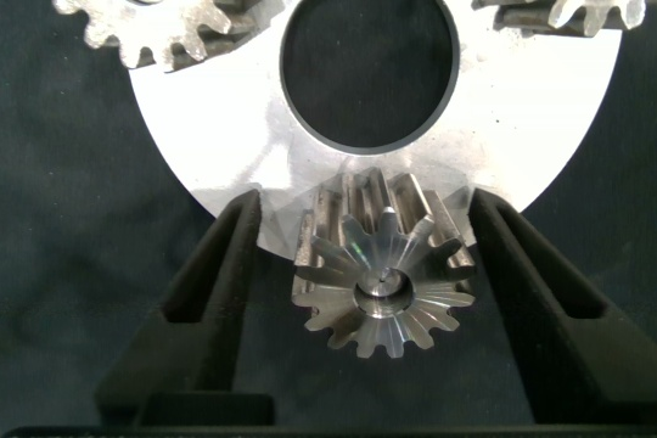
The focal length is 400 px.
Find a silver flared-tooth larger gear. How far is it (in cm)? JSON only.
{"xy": [385, 262], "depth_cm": 10.1}
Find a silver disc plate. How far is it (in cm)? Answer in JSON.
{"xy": [500, 138], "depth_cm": 11.9}
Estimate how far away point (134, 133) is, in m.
0.133
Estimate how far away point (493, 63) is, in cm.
11.0
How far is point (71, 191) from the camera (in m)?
0.143
